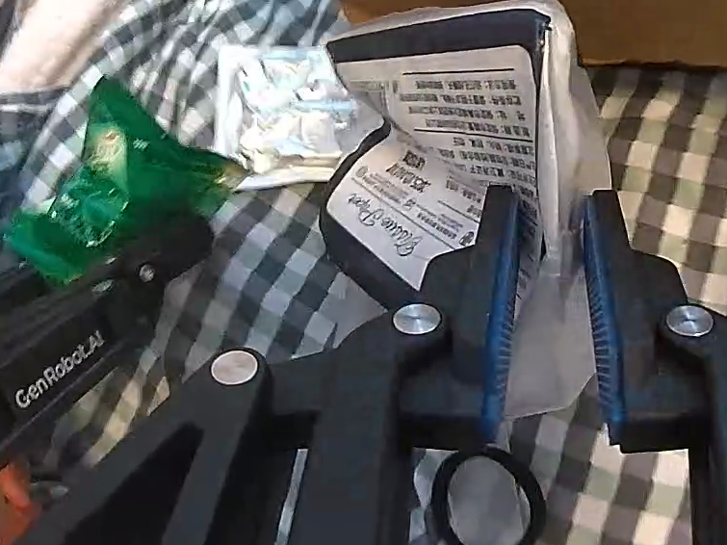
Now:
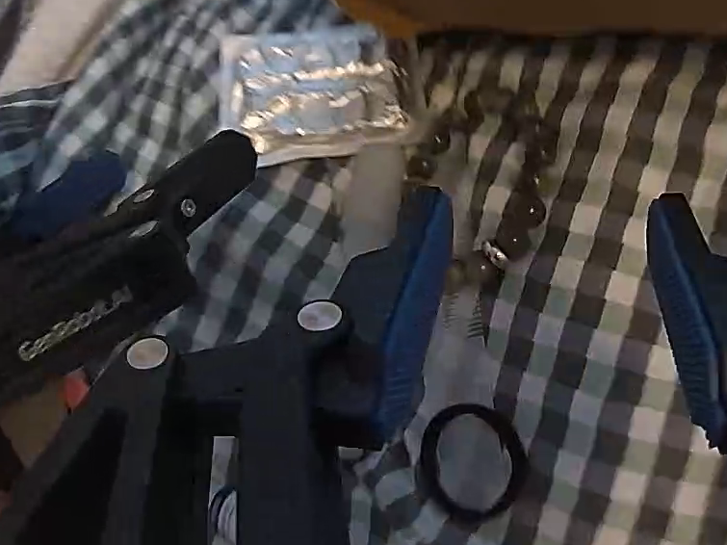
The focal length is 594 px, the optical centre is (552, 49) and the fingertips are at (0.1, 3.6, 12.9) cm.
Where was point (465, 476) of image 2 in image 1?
[480, 520]
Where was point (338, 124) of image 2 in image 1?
[343, 147]
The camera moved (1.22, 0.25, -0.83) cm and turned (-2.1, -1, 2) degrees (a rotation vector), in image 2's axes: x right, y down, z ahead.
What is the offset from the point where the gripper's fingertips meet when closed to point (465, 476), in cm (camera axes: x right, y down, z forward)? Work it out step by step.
Match in image 1: (480, 520)
Lens distortion: too large to triangulate
Estimated depth ≈ 14.6 cm
Right of the camera ≈ -2.7 cm
Down from the camera ≈ 13.1 cm
From the fingertips = (right, down, depth) − fingertips = (-2.7, 13.1, 14.6) − (0.1, 3.6, 12.9) = (-2.8, 9.5, 1.7) cm
Between the fingers? no
